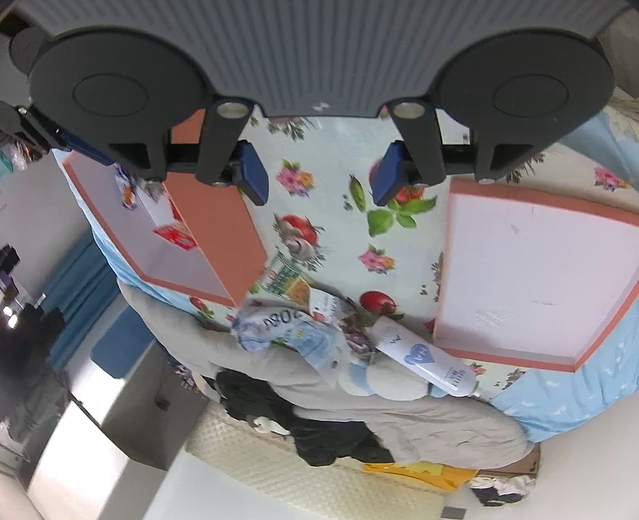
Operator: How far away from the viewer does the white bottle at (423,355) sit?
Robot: The camera is 47.5 cm from the white bottle at (423,355).
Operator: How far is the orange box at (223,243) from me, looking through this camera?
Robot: 43.7 cm from the camera.
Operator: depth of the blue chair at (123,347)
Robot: Looks like 164.6 cm.
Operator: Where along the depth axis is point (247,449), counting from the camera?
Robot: The depth is 175.8 cm.
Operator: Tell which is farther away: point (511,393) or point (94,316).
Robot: The farther one is point (94,316).
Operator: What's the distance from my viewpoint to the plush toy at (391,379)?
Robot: Depth: 52.5 cm.
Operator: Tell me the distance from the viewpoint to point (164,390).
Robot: 200.9 cm or so.
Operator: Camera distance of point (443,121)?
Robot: Its depth is about 26.2 cm.
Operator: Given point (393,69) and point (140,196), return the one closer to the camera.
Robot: Point (393,69) is nearer the lens.
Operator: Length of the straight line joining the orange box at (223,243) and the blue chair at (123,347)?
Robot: Around 178.1 cm, point to point.
